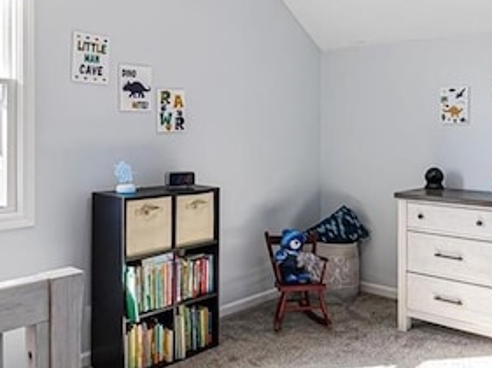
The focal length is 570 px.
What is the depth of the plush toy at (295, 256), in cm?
372.5
